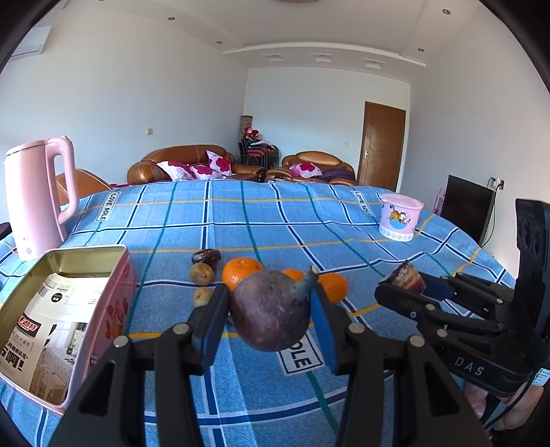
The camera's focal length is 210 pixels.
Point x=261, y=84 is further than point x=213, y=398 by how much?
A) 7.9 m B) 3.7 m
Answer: B) 3.7 m
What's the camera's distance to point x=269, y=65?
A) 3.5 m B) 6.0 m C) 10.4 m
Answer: A) 3.5 m
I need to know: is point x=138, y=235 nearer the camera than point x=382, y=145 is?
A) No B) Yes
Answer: B) Yes
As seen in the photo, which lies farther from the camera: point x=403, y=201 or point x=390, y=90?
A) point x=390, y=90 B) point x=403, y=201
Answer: A) point x=390, y=90
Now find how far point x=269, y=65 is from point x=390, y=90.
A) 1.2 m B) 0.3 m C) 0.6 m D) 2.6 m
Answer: D) 2.6 m
